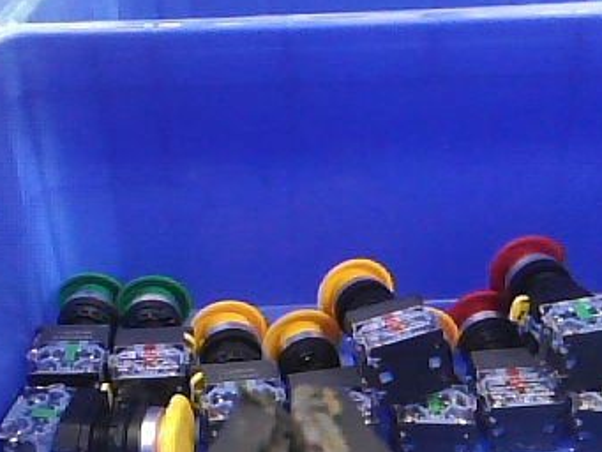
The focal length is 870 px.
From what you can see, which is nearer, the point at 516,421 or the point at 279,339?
the point at 516,421

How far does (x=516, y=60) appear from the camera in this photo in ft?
1.38

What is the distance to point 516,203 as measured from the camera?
1.500 ft

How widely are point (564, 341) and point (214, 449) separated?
11.81 inches

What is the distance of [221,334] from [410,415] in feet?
0.32

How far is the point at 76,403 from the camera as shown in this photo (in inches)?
14.22

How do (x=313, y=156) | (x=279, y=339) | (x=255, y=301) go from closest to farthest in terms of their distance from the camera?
(x=279, y=339)
(x=313, y=156)
(x=255, y=301)

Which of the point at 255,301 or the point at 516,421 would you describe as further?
the point at 255,301

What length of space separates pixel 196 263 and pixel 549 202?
18.8cm

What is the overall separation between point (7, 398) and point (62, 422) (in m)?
0.03

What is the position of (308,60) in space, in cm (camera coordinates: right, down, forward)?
(0.3, -7.8, 41.5)

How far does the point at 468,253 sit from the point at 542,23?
12.4cm

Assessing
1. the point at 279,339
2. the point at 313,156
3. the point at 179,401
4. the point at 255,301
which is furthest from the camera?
the point at 255,301

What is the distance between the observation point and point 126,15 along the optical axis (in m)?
0.71

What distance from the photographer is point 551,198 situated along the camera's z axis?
1.500 ft

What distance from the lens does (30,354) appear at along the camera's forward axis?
39.1cm

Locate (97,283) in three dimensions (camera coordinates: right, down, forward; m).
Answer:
(-0.103, 0.029, 0.440)

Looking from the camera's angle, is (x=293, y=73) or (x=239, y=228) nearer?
(x=293, y=73)

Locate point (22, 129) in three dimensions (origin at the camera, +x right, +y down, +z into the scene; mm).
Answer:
(-131, -45, 408)

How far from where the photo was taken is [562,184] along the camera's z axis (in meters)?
0.45

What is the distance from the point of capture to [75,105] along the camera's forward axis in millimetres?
417

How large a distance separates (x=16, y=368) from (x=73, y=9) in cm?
27.0

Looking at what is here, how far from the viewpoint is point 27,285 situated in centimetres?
41.0
